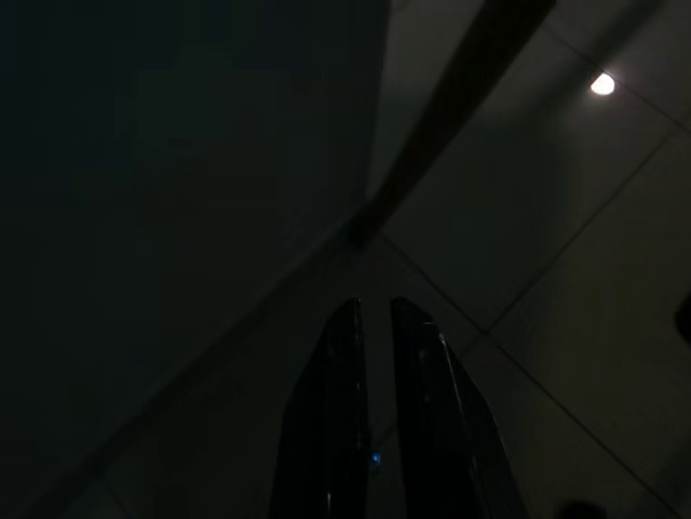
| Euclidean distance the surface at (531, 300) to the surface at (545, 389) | 6 in |
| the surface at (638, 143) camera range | 33 in |
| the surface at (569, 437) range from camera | 26 in |
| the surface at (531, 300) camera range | 28 in |
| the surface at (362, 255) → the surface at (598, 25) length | 29 in |
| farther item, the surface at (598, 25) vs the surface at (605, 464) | The surface at (598, 25) |
